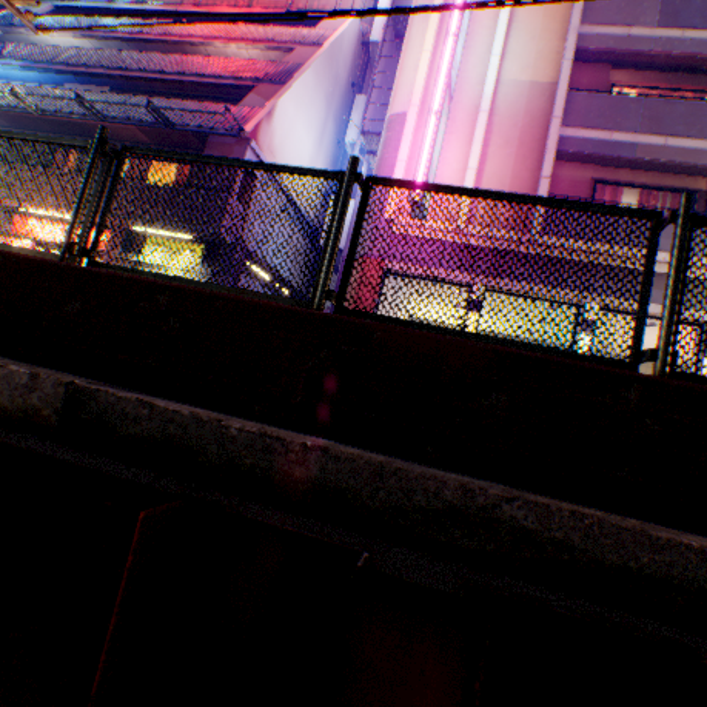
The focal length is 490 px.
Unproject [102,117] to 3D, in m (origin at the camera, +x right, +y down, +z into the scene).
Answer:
(-8.01, -7.55, 15.40)

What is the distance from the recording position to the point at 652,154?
1275cm

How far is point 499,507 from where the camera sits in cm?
244

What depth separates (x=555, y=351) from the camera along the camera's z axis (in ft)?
11.3

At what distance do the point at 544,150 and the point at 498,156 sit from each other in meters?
1.22

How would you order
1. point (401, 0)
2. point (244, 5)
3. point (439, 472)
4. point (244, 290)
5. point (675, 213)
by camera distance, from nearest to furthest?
point (439, 472) < point (675, 213) < point (244, 290) < point (401, 0) < point (244, 5)

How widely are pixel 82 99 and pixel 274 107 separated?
5756 millimetres

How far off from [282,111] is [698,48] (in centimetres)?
1205

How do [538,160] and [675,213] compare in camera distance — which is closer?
[675,213]

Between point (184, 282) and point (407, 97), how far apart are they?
510 inches

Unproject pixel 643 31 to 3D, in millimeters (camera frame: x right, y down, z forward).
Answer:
(7966, -8863, 13205)

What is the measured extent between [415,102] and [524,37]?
371 centimetres

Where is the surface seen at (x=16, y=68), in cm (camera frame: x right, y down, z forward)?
(-1359, -1151, 1933)

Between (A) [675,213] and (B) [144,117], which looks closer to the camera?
(A) [675,213]

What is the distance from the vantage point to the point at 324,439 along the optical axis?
298cm

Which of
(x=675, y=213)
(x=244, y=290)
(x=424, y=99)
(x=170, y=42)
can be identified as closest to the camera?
(x=675, y=213)

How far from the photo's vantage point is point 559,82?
1333 centimetres

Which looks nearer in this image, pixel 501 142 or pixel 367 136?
pixel 501 142

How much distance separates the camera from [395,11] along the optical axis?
5.68 metres

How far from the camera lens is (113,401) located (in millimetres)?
2927

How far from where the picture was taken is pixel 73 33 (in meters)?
21.6

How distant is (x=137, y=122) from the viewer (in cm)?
1540

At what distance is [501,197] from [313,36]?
66.7 feet
